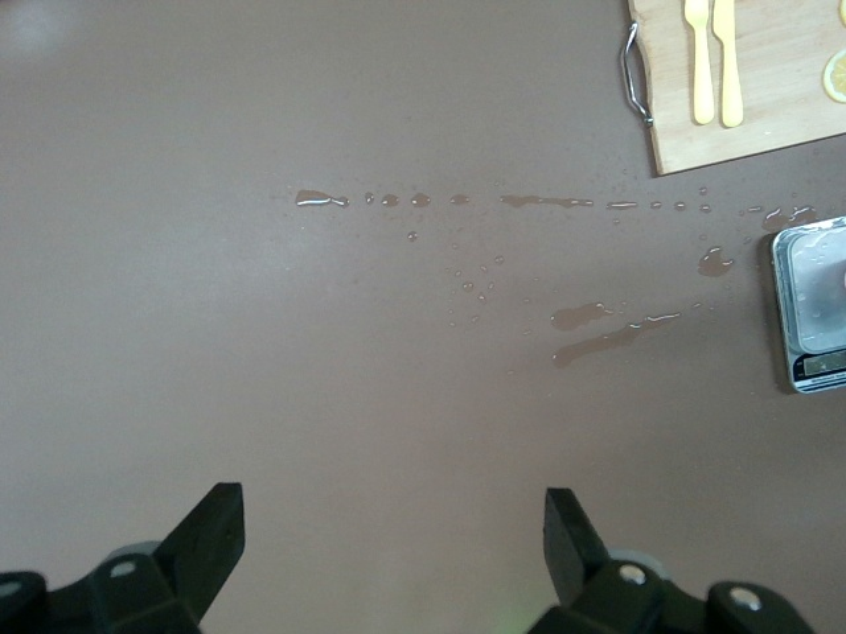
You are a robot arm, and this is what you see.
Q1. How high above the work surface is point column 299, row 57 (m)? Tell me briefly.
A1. It's 0.000 meters up.

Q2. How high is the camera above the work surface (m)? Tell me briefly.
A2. The camera is at 0.632 meters.

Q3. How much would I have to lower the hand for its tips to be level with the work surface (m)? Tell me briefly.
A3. The tips are 0.478 meters up.

